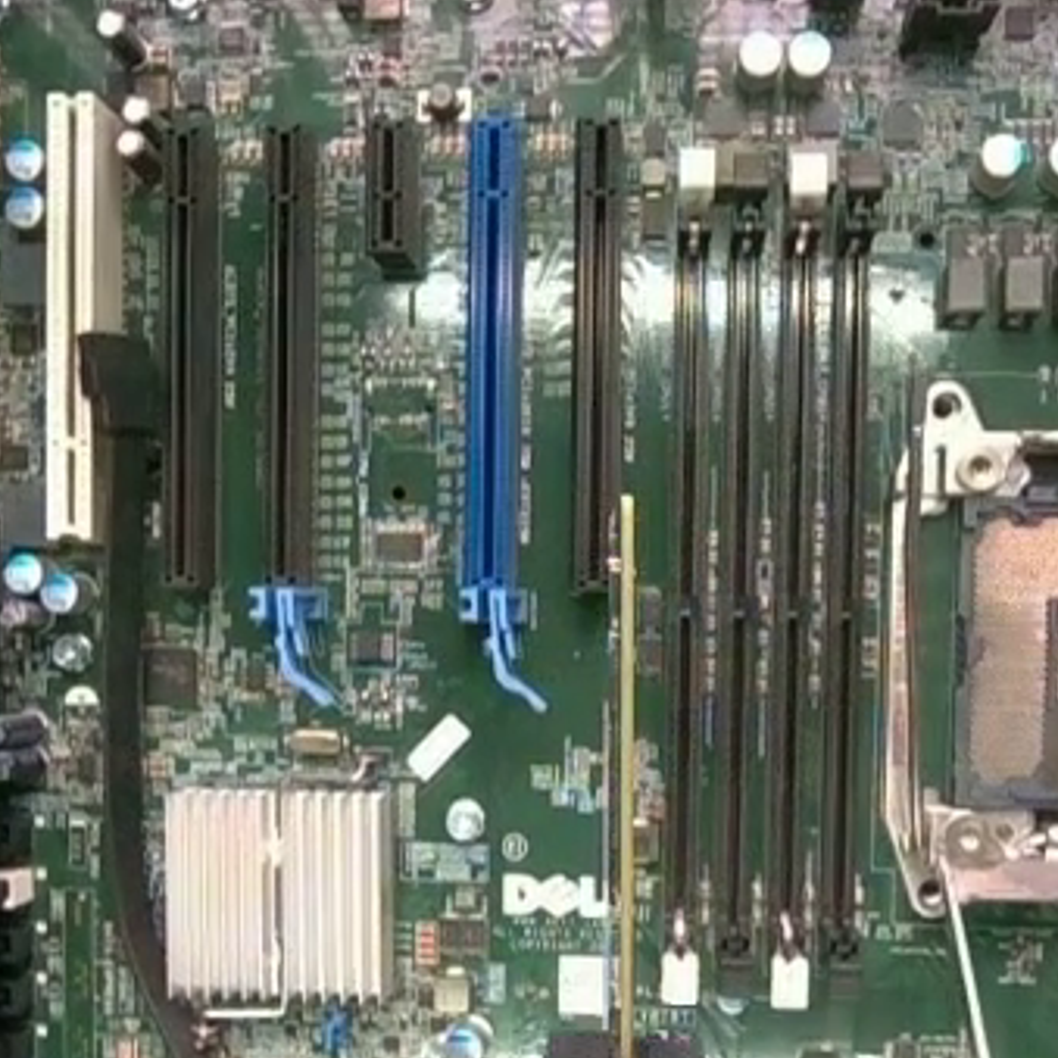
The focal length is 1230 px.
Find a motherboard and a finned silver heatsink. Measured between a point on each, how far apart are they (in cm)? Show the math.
Motherboard: at (781, 594), depth ≈ 23.8 cm
Finned silver heatsink: at (276, 875), depth ≈ 24.5 cm
Offset across the image ≈ 11.4 cm
Depth offset = 24.5 - 23.8 = 0.7 cm
Total distance = sqrt(offset across the image^2 + depth offset^2) = sqrt(11.4^2 + 0.7^2) = 11.4 cm
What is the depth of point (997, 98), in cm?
23.4
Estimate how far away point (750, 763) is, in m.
0.24
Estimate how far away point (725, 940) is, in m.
0.23
